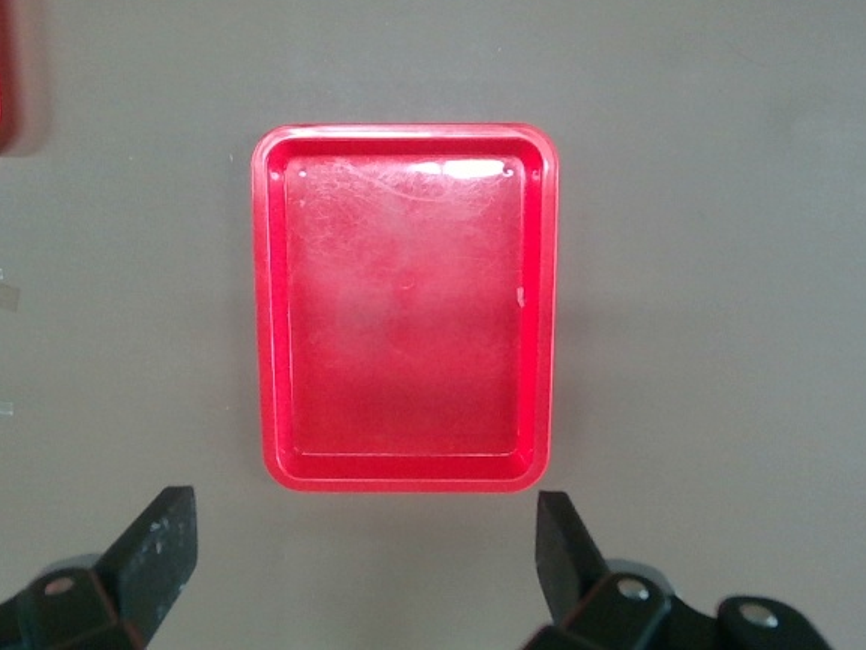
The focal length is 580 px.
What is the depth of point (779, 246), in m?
0.534
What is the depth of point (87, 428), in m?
0.571
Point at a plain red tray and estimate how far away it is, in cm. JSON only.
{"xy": [404, 237], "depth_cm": 53.8}
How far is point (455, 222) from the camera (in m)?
0.535
